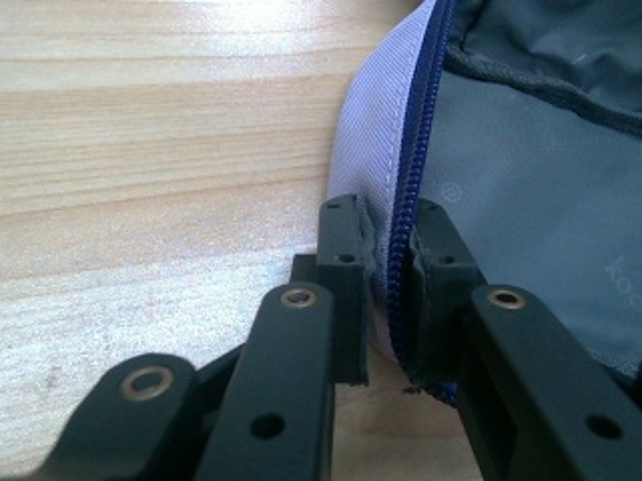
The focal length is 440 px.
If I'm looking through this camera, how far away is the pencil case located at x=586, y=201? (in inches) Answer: about 5.0 inches
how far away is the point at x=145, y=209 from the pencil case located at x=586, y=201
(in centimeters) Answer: about 12.5 centimeters
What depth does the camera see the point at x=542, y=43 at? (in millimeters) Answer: about 140 millimeters
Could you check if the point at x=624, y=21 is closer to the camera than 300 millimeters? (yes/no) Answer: yes
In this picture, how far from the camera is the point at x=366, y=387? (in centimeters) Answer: about 10.6 centimeters
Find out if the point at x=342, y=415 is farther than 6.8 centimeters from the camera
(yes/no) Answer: yes
